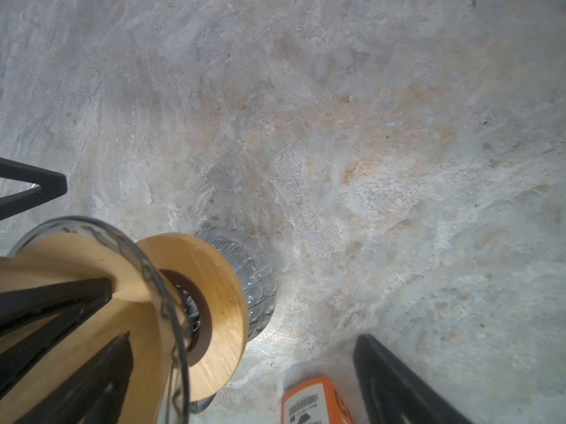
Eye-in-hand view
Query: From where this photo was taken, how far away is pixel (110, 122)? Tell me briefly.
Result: It's roughly 25.3 centimetres from the lens.
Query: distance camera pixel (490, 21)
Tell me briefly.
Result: It's roughly 20.6 centimetres from the lens.
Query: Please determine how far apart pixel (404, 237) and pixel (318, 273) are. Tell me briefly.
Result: Close to 7.9 centimetres.
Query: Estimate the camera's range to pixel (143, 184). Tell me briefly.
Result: Somewhere near 25.3 centimetres.
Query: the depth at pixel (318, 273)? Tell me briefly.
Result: Roughly 23.6 centimetres from the viewpoint.
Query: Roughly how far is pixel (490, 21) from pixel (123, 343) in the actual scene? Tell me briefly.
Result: About 30.3 centimetres apart.
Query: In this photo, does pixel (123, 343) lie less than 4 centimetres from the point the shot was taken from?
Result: No
